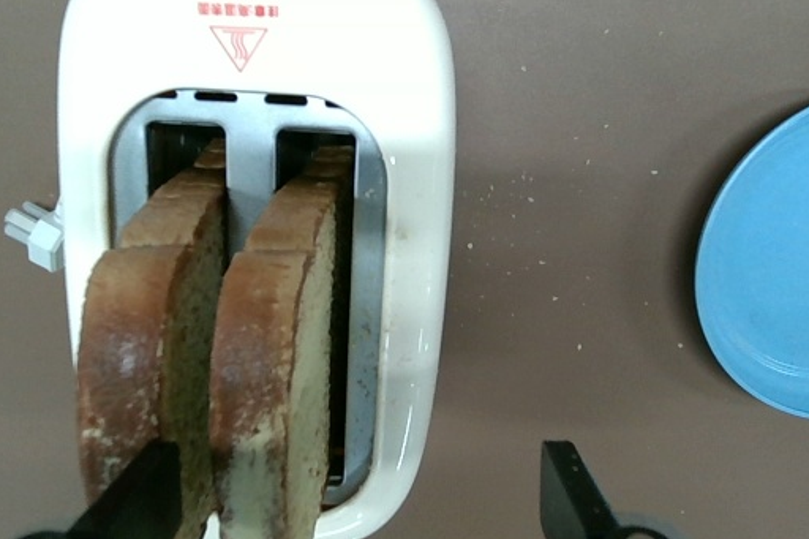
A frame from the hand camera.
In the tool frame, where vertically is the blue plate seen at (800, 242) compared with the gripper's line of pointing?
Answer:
up by 3.3 cm
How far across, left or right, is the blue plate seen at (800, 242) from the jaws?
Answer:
right by 24.6 cm
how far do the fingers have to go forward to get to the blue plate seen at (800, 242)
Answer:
19.8 cm
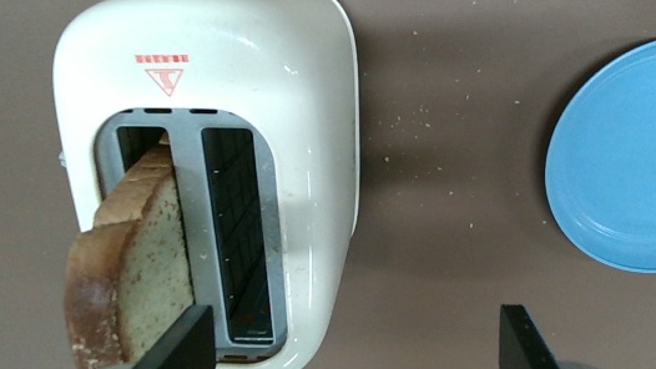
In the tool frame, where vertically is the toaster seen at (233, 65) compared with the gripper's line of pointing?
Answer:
up by 8.7 cm
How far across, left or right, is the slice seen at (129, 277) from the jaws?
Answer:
left by 9.6 cm
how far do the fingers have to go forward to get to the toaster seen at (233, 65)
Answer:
5.8 cm
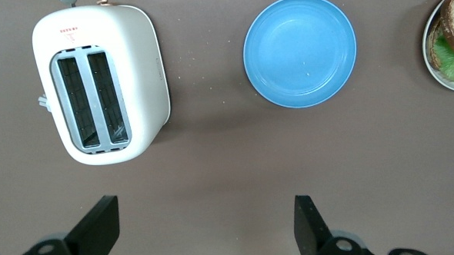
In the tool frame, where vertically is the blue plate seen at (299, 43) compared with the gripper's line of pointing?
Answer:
up by 11.2 cm
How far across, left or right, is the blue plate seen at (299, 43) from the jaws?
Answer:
right by 14.2 cm
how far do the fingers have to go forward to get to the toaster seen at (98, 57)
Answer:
26.3 cm
